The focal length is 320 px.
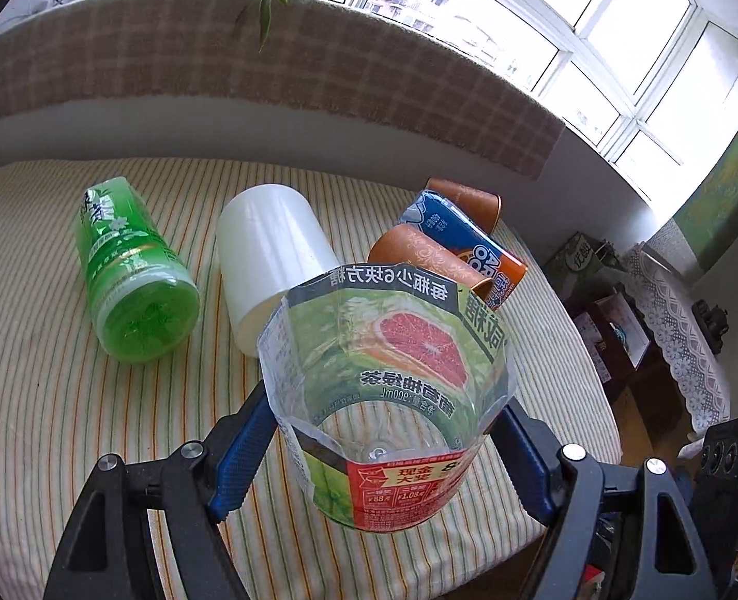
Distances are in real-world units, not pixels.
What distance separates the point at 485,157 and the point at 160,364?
48.4 centimetres

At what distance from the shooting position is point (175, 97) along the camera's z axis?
254 millimetres

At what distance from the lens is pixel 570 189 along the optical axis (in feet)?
1.74

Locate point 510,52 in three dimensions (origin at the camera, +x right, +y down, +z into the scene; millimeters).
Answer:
(566, -1021, 915)

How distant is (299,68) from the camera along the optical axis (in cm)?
27.5

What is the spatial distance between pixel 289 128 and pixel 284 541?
1.295ft

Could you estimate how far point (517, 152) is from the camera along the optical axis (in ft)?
1.41

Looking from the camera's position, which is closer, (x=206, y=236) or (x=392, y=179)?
(x=206, y=236)

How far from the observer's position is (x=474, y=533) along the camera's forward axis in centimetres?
16.4

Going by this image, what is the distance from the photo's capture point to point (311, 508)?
5.82 inches

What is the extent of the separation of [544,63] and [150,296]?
1589mm

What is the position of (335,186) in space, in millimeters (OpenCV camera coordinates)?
(-38, -128, 343)

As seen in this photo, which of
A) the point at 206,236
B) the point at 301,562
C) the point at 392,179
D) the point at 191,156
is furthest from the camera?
the point at 392,179

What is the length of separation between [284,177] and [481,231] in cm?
21.2

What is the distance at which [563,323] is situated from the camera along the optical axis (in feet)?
1.17

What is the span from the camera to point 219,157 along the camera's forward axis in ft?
1.09

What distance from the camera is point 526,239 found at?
639mm

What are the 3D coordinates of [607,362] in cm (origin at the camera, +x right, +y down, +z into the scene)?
(52.9, 13.8, 55.4)

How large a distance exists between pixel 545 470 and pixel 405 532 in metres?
0.13

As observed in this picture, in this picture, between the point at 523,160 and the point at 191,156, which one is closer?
the point at 191,156

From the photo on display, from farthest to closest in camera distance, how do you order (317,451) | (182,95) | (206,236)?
(182,95) → (206,236) → (317,451)

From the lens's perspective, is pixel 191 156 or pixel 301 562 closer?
pixel 301 562

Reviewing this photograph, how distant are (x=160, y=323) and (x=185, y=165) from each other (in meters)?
0.22
